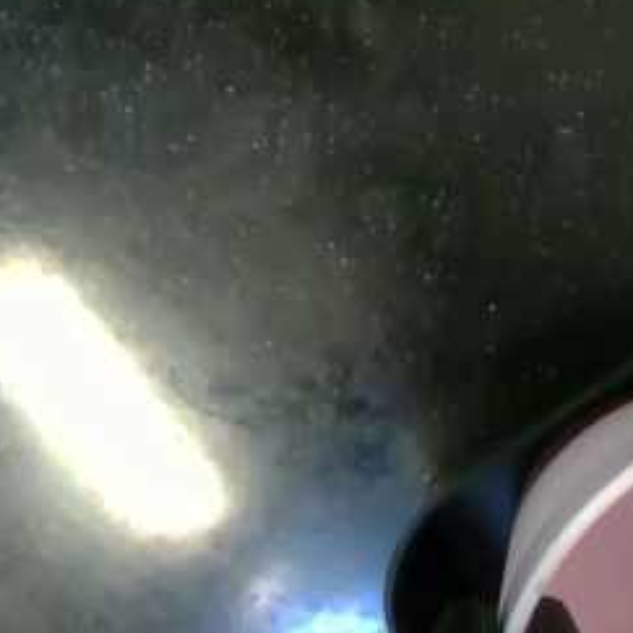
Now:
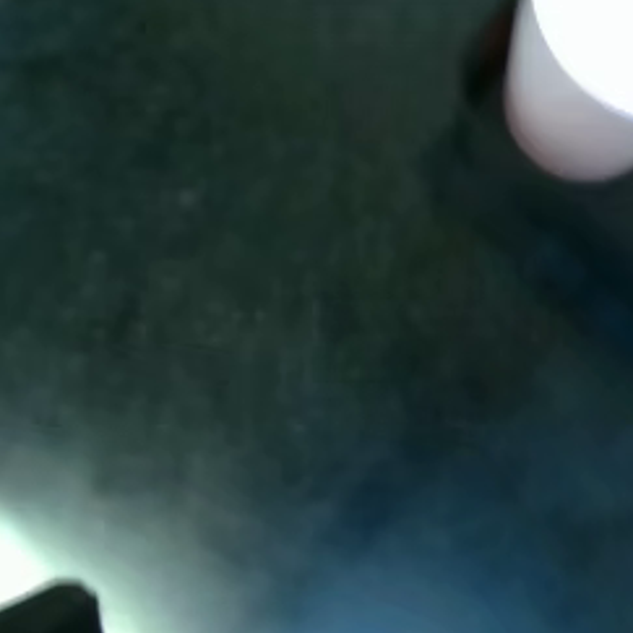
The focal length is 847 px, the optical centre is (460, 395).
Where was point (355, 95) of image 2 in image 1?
[334, 349]
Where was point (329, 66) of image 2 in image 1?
[304, 283]
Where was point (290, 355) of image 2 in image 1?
out of view
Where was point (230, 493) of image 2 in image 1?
out of view
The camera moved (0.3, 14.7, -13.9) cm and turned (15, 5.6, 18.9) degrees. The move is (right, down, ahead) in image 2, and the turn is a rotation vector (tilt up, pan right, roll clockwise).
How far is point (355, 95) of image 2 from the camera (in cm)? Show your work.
Match in image 1: (334, 349)
Lens distortion: small
With the camera's turn undone = (334, 349) rotated by (-15, -5.6, -18.9) degrees = (273, 631)
Parallax in y = 631 - 95 = 536 px
Pixels from centre = 631 - 395 = 236 px
Depth = (focal length * move down - pixels from centre * move ahead) / parallax = (847 * 14.7 - 236 * (-13.9)) / 536 = (12450.9 - (-3280.4)) / 536 = 15731.3 / 536 = 29.3 cm
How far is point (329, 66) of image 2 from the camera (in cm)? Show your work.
Match in image 1: (304, 283)
Lens distortion: small
With the camera's turn undone = (304, 283) rotated by (-15, -5.6, -18.9) degrees = (224, 575)
Parallax in y = 575 - 66 = 509 px
Pixels from centre = 575 - 395 = 180 px
Depth = (focal length * move down - pixels from centre * move ahead) / parallax = (847 * 14.7 - 180 * (-13.9)) / 509 = (12450.9 - (-2502)) / 509 = 14952.9 / 509 = 29.4 cm
